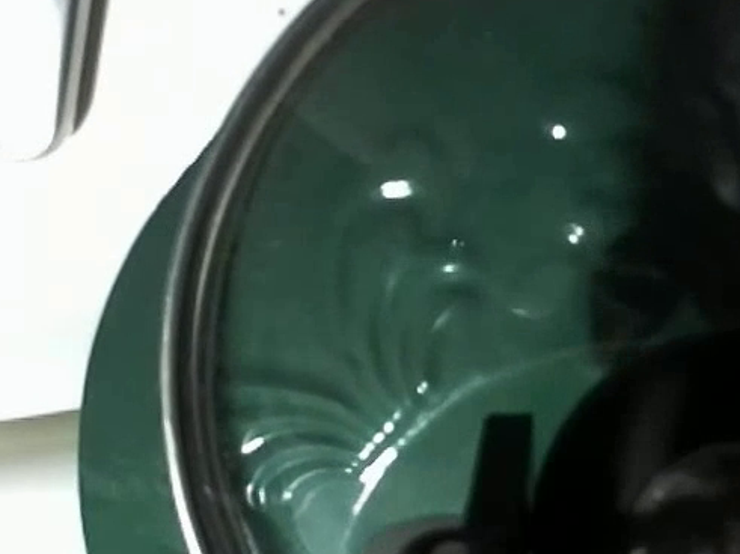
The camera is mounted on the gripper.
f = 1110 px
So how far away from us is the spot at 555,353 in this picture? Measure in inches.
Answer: 7.1 inches or so.
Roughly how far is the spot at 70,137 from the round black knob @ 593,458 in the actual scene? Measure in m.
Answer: They're about 0.118 metres apart.
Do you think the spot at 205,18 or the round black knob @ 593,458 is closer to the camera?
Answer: the round black knob @ 593,458
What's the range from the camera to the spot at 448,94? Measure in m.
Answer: I'd say 0.176 metres.
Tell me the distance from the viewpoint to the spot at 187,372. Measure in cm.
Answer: Roughly 20.2 centimetres from the viewpoint.
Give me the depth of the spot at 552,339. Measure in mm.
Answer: That's 179 millimetres.
